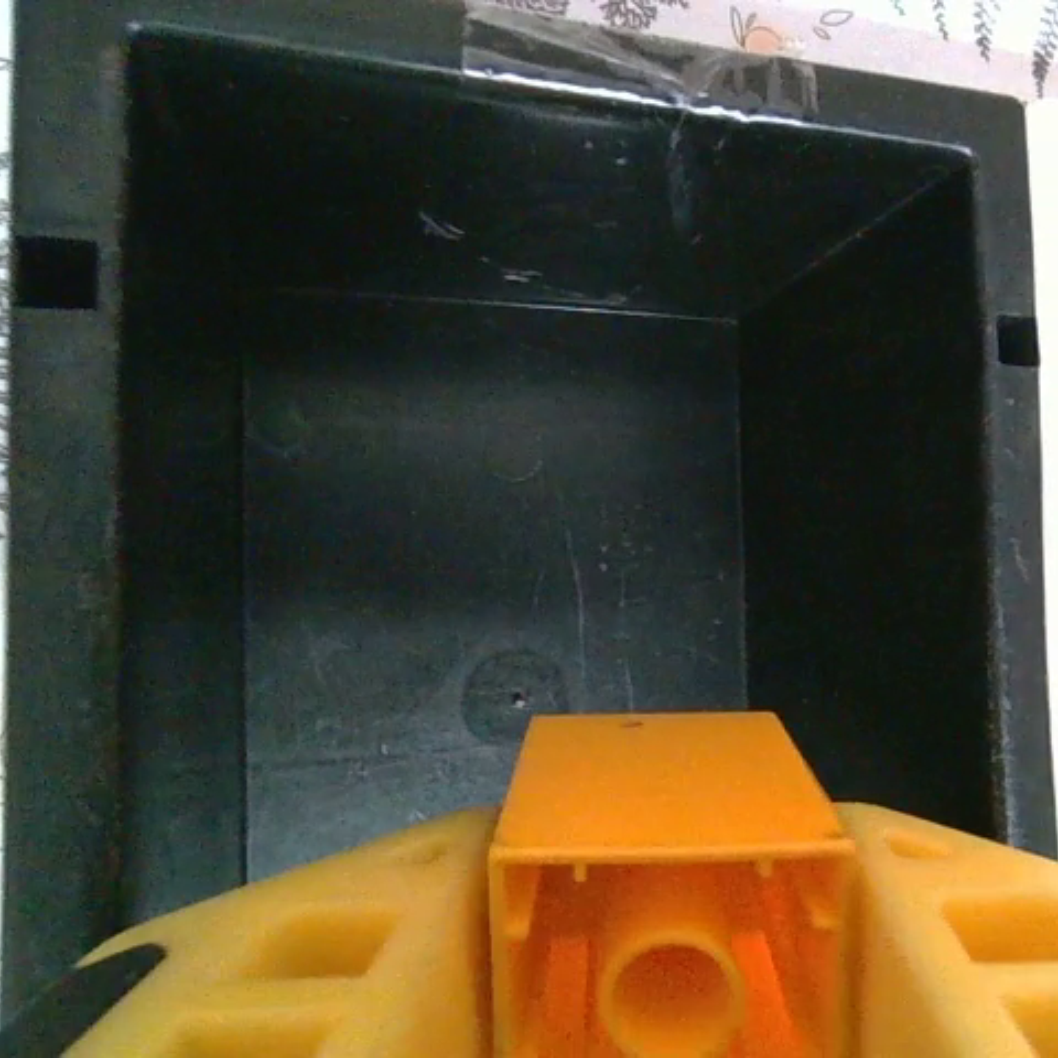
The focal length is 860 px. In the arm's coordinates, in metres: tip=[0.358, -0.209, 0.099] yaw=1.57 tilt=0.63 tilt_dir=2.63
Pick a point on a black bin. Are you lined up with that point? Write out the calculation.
Black bin: at (73, 576)
Spot straight below the gripper: (667, 844)
Gap right in the picture ≈ -0.058 m
Gap up in the picture ≈ 0.029 m
Picture right, in the arm's axes = (cos(yaw), sin(yaw)) = (cos(1.57), sin(1.57)) = (0.001, 1.000)
Picture up, in the arm's axes = (-sin(yaw), cos(yaw)) = (-1.000, 0.001)
Move = gap right · picture right + gap up · picture up = -0.058 · (0.001, 1.000) + 0.029 · (-1.000, 0.001) = (-0.029, -0.058) m
Target = tip + move = (0.358, -0.209) + (-0.029, -0.058) = (0.329, -0.267) m
Length of the move = √((-0.029)² + (-0.058)²) = 0.065 m
Lined up (within 0.02 m)? 0.065 ≥ 0.02, so no
